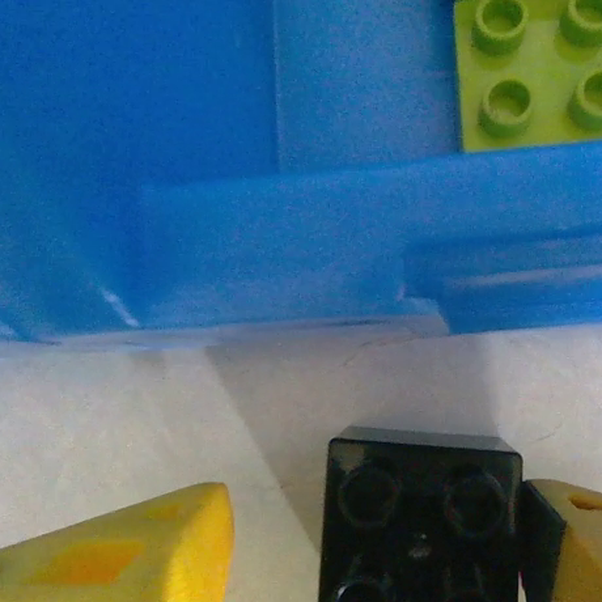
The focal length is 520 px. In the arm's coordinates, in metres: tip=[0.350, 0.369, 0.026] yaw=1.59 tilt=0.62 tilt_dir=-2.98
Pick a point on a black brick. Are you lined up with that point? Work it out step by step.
Black brick: pixel (423, 525)
Spot straight below the gripper: (373, 509)
Offset right in the picture ≈ 0.009 m
Offset up in the picture ≈ 0.000 m
Picture right, in the arm's axes = (cos(yaw), sin(yaw)) = (cos(1.59), sin(1.59)) = (-0.019, 1.000)
Picture up, in the arm's axes = (-sin(yaw), cos(yaw)) = (-1.000, -0.019)
Move = offset right × picture right + offset up × picture up = 0.009 × (-0.019, 1.000) + 0.000 × (-1.000, -0.019) = (0.000, 0.009) m
Goal = tip + move = (0.350, 0.369) + (0.000, 0.009) = (0.350, 0.378) m
Length of the move = √(0.000² + 0.009²) = 0.009 m
Lined up (within 0.02 m)? 0.009 < 0.02, so yes
